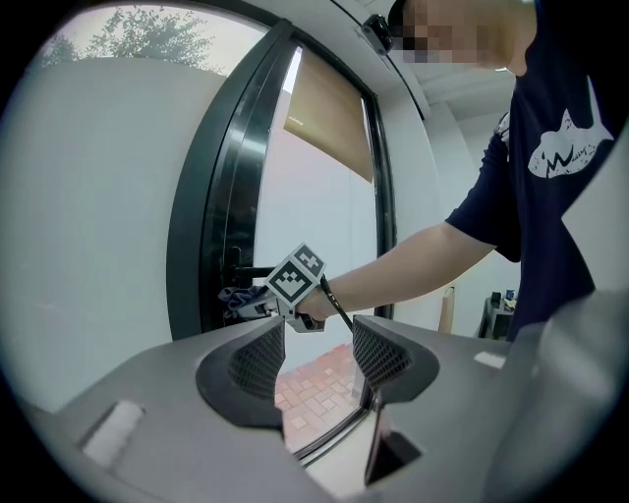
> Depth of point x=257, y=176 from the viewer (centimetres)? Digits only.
36.4
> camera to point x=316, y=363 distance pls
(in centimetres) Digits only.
48.7
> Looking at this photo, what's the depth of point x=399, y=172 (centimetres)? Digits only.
85.2
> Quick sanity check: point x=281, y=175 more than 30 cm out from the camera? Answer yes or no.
yes
